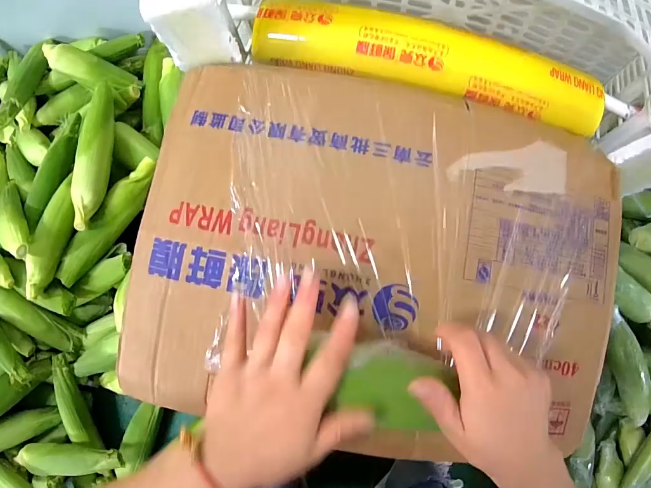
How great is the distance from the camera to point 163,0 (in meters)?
0.27

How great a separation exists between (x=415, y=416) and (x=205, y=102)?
0.34 m

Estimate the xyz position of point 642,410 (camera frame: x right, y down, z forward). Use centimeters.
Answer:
(51.8, 26.9, 44.0)

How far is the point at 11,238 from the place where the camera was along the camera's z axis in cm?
40.2

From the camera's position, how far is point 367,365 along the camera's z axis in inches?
11.13

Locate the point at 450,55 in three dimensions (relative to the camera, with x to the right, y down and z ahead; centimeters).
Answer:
(13.1, -20.6, 37.1)

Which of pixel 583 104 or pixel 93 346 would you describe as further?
pixel 93 346

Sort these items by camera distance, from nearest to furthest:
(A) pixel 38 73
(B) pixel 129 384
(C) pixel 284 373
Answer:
(C) pixel 284 373 < (B) pixel 129 384 < (A) pixel 38 73

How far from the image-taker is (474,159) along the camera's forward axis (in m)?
0.35

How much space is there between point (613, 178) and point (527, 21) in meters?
0.21

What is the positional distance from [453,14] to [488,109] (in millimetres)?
146

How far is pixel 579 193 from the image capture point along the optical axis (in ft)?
1.13

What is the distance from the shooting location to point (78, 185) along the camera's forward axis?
47.1 cm

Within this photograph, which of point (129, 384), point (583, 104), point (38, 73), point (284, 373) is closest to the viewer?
point (284, 373)

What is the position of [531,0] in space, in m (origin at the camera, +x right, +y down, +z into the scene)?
(0.225, -0.281, 0.333)

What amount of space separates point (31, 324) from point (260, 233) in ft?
1.42

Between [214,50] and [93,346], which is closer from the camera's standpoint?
[214,50]

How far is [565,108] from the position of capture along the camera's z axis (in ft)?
1.21

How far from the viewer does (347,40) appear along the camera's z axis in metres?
0.38

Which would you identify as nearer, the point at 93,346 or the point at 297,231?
the point at 297,231

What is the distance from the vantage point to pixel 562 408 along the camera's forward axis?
1.034 feet

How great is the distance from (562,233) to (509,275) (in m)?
0.08

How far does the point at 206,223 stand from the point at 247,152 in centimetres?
7.5
